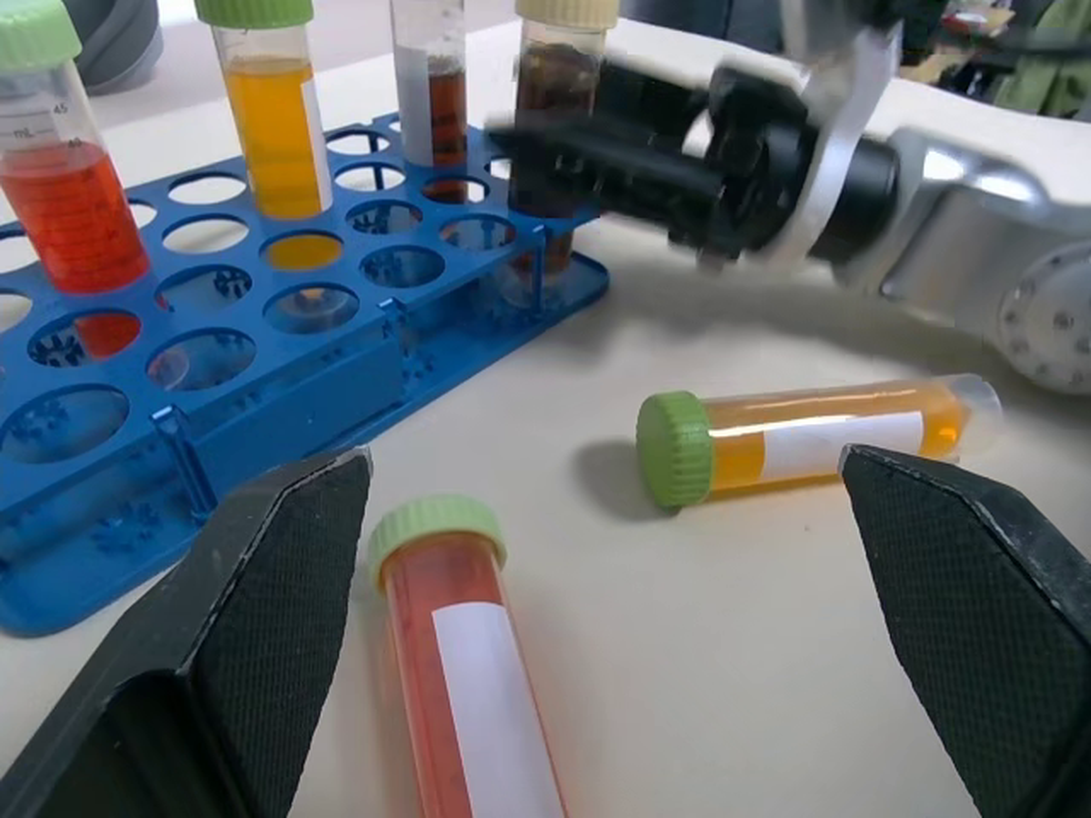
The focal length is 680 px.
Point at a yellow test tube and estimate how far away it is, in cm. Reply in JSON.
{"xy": [706, 447], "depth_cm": 20.0}
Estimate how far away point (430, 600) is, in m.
0.160
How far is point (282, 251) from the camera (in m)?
0.240
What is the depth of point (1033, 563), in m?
0.067
